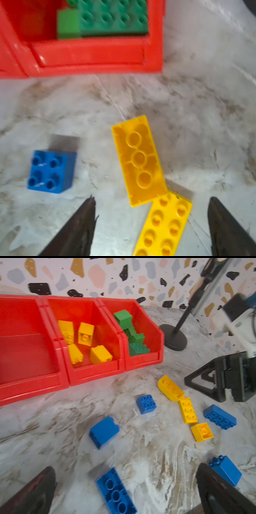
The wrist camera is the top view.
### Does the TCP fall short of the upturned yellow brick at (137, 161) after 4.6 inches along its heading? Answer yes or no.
No

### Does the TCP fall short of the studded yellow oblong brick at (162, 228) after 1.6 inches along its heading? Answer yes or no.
No

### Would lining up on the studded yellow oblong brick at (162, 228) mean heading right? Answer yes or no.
Yes

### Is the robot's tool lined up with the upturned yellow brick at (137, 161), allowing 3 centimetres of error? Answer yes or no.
Yes

